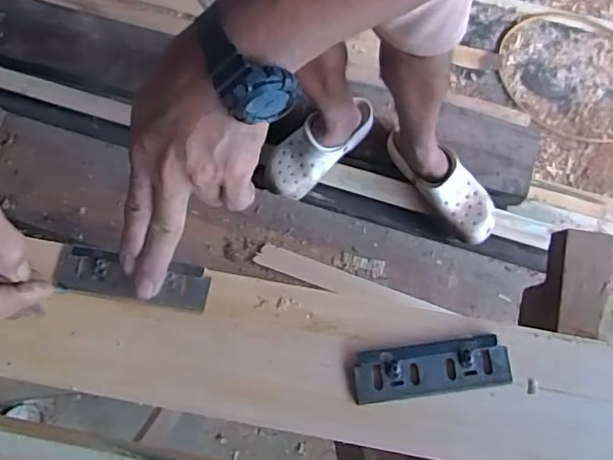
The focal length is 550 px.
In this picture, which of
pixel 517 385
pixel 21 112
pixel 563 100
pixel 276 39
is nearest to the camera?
pixel 276 39

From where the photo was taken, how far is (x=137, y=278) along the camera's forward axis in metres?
0.390

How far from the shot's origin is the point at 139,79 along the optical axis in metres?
1.191

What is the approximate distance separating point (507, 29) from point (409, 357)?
124.1cm

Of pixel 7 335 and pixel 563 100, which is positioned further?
pixel 563 100

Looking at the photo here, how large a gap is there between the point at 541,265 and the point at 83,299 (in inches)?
39.53

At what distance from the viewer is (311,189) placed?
3.965 ft

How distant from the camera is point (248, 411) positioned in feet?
1.279

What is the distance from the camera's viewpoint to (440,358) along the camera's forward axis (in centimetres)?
39.3

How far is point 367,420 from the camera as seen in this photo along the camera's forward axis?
1.265 feet

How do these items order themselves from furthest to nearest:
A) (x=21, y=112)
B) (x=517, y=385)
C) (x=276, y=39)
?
(x=21, y=112) → (x=517, y=385) → (x=276, y=39)

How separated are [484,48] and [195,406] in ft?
4.106

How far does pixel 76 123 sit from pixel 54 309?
0.931m

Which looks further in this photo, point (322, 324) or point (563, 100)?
point (563, 100)

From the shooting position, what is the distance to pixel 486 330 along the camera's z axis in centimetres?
40.0

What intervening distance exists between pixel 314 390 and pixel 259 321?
61 millimetres

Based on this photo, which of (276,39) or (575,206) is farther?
(575,206)

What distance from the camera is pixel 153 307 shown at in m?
0.400

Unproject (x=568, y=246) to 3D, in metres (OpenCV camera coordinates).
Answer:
(0.216, 0.013, 0.460)

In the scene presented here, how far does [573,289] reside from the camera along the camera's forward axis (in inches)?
17.76

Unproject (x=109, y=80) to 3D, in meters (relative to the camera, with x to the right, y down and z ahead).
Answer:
(-0.437, -0.333, 1.213)

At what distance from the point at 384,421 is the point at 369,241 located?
2.338ft

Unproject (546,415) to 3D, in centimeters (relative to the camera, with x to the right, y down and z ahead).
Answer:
(16.4, 12.6, 38.6)
